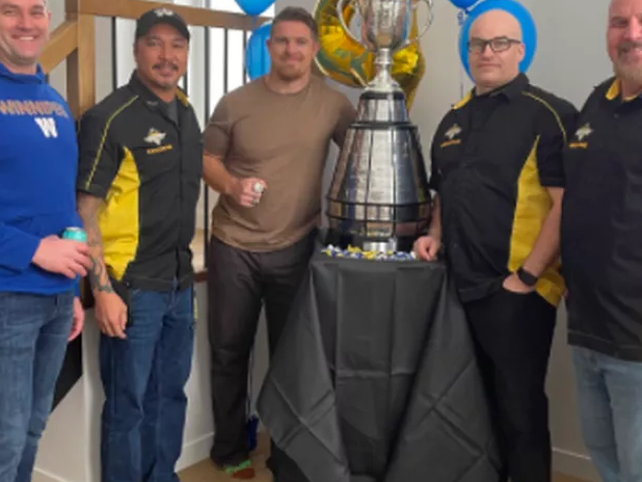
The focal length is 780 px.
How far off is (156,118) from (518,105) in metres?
0.91

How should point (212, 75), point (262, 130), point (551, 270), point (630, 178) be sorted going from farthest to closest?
point (212, 75)
point (262, 130)
point (551, 270)
point (630, 178)

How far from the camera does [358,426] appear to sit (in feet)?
6.50

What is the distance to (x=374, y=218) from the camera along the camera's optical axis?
1.99 m

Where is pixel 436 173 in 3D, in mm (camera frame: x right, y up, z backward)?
(312, 181, -2098)

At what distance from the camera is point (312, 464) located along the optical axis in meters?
1.93

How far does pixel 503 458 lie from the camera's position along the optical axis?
6.65 ft

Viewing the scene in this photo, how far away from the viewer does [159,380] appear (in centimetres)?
219

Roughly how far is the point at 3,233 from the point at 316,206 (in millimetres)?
1033

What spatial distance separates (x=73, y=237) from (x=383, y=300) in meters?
0.75

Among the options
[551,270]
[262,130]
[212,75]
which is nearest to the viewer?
[551,270]

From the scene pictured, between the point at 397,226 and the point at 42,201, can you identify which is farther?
the point at 397,226

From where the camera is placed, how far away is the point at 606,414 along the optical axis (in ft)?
5.63

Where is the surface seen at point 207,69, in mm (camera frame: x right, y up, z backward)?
(-382, 578, -2605)

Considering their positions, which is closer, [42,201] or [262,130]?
[42,201]

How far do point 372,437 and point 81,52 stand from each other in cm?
126

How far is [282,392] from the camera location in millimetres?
1971

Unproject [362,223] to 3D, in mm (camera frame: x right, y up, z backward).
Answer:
(105, 44, -2006)

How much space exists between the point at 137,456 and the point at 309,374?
0.57 metres

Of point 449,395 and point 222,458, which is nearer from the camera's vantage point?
point 449,395

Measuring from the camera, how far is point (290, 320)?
6.54 feet

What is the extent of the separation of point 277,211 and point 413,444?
78 centimetres

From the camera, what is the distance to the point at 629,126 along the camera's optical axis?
5.07 ft
